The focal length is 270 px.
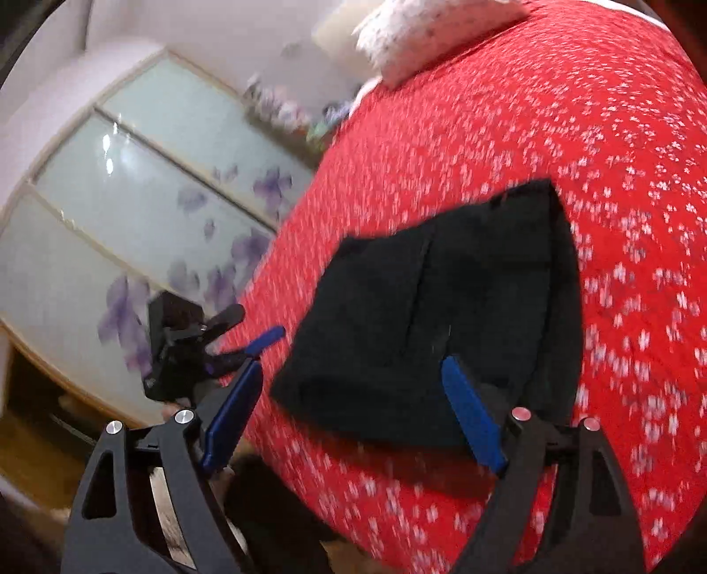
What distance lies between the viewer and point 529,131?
255 millimetres

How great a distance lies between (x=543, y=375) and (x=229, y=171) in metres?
2.216

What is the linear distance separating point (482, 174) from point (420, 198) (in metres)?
0.103

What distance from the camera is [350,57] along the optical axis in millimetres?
1298

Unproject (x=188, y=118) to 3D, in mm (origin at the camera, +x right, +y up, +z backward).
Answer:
(-1355, 1383, -1587)

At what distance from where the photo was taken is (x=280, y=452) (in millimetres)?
301

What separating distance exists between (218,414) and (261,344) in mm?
268

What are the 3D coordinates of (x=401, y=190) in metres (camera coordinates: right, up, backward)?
(0.076, 0.161, -0.426)

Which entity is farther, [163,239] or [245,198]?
[245,198]

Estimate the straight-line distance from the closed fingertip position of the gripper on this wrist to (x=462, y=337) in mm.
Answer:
85

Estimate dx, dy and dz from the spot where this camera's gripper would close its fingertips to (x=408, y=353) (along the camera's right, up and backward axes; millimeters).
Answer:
(38, -11, -65)

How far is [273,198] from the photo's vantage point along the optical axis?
202.4 centimetres

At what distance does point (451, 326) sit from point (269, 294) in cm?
54.6

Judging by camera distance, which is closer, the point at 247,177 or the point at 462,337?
the point at 462,337

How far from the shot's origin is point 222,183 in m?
1.772

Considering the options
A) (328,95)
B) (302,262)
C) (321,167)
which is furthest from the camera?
(328,95)

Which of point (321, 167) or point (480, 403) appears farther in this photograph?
point (321, 167)

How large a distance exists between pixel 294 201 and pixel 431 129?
1827mm

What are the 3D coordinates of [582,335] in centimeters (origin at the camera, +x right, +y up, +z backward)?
(14.0, -2.9, -12.3)

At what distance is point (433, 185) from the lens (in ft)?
1.190

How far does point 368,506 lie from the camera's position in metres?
0.176

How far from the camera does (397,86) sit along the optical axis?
883mm

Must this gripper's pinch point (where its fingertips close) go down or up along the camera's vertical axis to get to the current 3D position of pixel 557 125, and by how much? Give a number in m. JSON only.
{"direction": "up", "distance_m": 0.235}

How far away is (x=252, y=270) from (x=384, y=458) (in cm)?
186.0

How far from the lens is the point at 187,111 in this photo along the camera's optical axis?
157.6 centimetres

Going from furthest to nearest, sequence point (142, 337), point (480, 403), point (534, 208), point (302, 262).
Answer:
point (142, 337)
point (302, 262)
point (534, 208)
point (480, 403)

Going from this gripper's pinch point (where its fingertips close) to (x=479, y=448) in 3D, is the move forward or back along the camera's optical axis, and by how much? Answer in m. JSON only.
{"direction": "back", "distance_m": 0.061}
